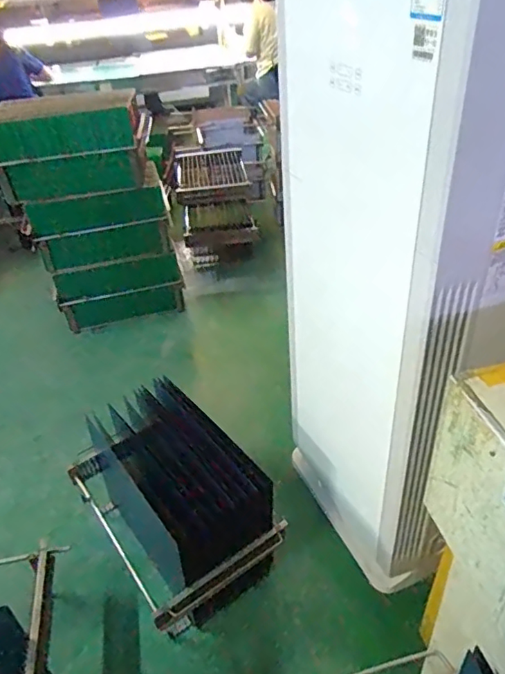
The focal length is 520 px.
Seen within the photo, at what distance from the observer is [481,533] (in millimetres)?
662

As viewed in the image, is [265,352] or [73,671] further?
[265,352]

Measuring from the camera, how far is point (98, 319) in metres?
2.75

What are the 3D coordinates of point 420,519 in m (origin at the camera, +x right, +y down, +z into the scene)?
(0.439, 0.477, 1.370)

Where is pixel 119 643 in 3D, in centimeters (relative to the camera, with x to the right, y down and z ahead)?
(-38.6, 88.8, 152.0)

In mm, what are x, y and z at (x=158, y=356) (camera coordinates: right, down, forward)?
(-460, 96, 2551)

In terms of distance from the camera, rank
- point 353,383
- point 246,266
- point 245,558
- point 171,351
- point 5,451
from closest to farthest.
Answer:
point 245,558, point 353,383, point 5,451, point 171,351, point 246,266

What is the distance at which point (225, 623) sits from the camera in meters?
1.51

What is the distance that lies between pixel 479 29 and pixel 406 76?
1.882ft

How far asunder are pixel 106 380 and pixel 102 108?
119.4cm

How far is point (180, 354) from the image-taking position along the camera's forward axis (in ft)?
8.37

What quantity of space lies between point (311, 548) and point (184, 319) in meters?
1.40

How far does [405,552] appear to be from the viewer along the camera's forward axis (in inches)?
56.81

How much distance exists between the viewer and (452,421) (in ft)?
2.22

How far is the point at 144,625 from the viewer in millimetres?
1554

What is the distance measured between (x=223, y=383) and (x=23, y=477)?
0.90 meters

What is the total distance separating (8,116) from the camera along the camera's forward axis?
225.9 cm

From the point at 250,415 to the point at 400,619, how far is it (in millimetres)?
894

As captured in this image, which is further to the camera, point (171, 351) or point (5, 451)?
point (171, 351)

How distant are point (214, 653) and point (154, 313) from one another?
167.4cm

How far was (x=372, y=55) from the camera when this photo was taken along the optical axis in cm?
116.8

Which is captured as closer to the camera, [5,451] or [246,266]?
[5,451]

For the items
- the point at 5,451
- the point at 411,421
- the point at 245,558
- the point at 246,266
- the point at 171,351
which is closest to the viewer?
the point at 411,421
